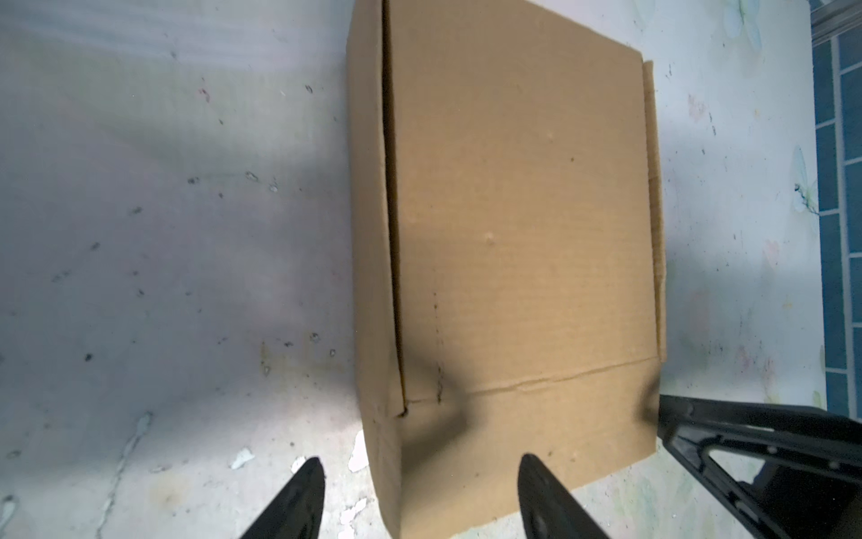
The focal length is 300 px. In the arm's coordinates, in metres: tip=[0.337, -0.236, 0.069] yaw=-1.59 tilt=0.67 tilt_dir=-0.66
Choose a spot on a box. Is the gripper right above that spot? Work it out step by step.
Box: at (507, 178)
Going straight down, the gripper lands at: (406, 459)
Error right in the picture ≈ 0.042 m
Error up in the picture ≈ 0.096 m
Picture right, in the arm's axes = (cos(yaw), sin(yaw)) = (cos(-1.59), sin(-1.59)) = (-0.019, -1.000)
Picture up, in the arm's axes = (-sin(yaw), cos(yaw)) = (1.000, -0.019)
Move = error right · picture right + error up · picture up = 0.042 · (-0.019, -1.000) + 0.096 · (1.000, -0.019) = (0.095, -0.044) m
Target = tip + move = (0.337, -0.236) + (0.095, -0.044) = (0.432, -0.280) m
Length of the move = √(0.095² + (-0.044)²) = 0.105 m
Lined up (within 0.02 m)? 0.105 ≥ 0.02, so no
